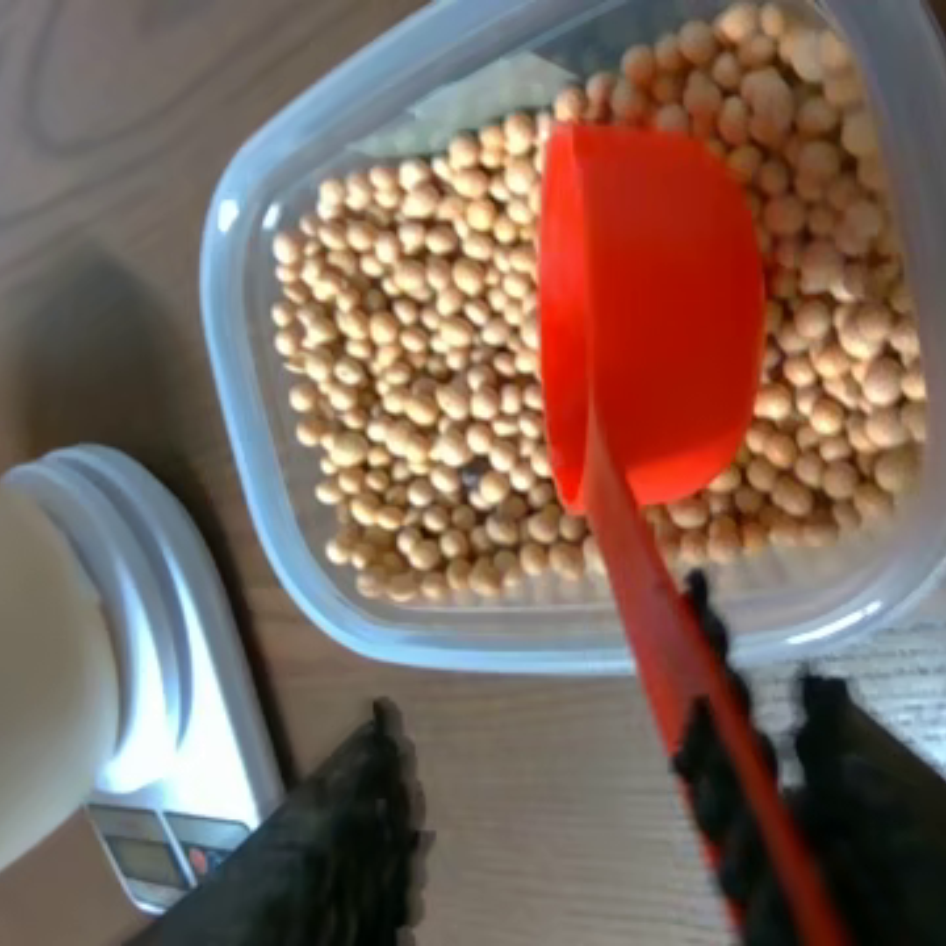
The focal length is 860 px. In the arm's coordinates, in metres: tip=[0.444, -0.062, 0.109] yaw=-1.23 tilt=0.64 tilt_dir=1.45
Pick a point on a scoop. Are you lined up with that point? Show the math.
Scoop: pixel (650, 279)
Where the gripper would land if it went straight down: (756, 641)
Error right in the image ~ -0.013 m
Error up in the image ~ 0.057 m
Image right, in the arm's axes = (cos(yaw), sin(yaw)) = (cos(-1.23), sin(-1.23)) = (0.334, -0.942)
Image up, in the arm's axes = (-sin(yaw), cos(yaw)) = (0.942, 0.334)
Move = error right * image right + error up * image up = -0.013 * (0.334, -0.942) + 0.057 * (0.942, 0.334) = (0.049, 0.031) m
Goal = tip + move = (0.444, -0.062) + (0.049, 0.031) = (0.493, -0.031) m
Length of the move = sqrt(0.049**2 + 0.031**2) = 0.058 m
Lined up (within 0.02 m)? 0.058 >= 0.02, so no
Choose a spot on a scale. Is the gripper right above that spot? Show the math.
Scale: pixel (190, 789)
Where the gripper would land if it went straight down: (756, 641)
Error right in the image ~ -0.258 m
Error up in the image ~ -0.136 m
Image right, in the arm's axes = (cos(yaw), sin(yaw)) = (cos(-1.23), sin(-1.23)) = (0.334, -0.942)
Image up, in the arm's axes = (-sin(yaw), cos(yaw)) = (0.942, 0.334)
Move = error right * image right + error up * image up = -0.258 * (0.334, -0.942) + (-0.136) * (0.942, 0.334) = (-0.214, 0.198) m
Goal = tip + move = (0.444, -0.062) + (-0.214, 0.198) = (0.230, 0.136) m
Length of the move = sqrt((-0.214)**2 + 0.198**2) = 0.292 m
Lined up (within 0.02 m)? 0.292 >= 0.02, so no
